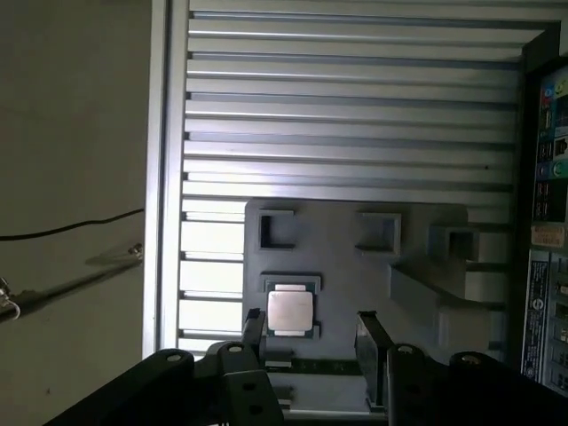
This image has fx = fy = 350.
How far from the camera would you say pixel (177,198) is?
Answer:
It's 34.9 centimeters away.
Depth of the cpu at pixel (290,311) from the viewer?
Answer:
I'd say 33.0 centimeters.
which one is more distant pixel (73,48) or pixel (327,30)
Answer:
The more distant is pixel (73,48).
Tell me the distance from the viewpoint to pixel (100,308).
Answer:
The depth is 119.3 centimeters.
